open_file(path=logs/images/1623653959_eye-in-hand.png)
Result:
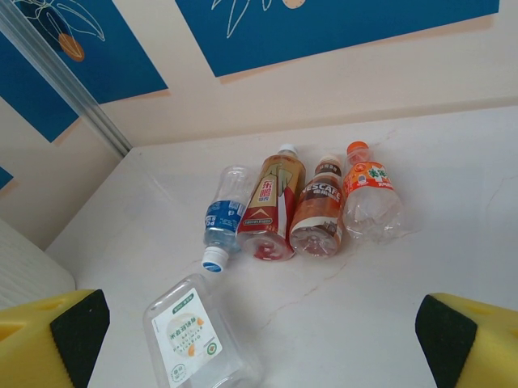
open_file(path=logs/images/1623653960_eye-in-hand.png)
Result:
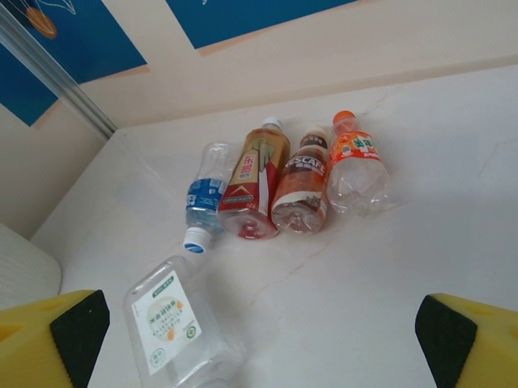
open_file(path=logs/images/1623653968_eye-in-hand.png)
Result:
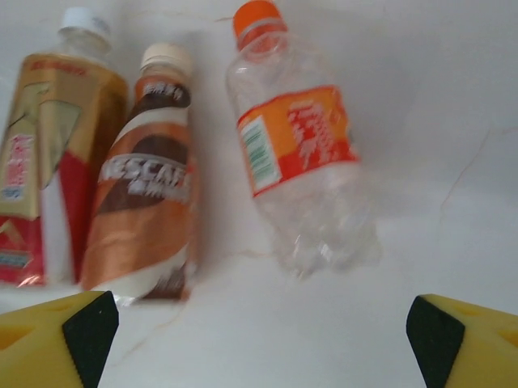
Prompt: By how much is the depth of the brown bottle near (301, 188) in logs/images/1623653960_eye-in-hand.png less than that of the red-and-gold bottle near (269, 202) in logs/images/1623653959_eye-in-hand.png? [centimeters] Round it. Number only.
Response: 6

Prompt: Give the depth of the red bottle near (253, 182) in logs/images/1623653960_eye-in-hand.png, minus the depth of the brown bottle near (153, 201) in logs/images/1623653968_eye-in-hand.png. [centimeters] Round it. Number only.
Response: 20

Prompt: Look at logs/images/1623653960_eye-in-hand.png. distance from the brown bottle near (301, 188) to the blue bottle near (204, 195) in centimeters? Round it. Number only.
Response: 13

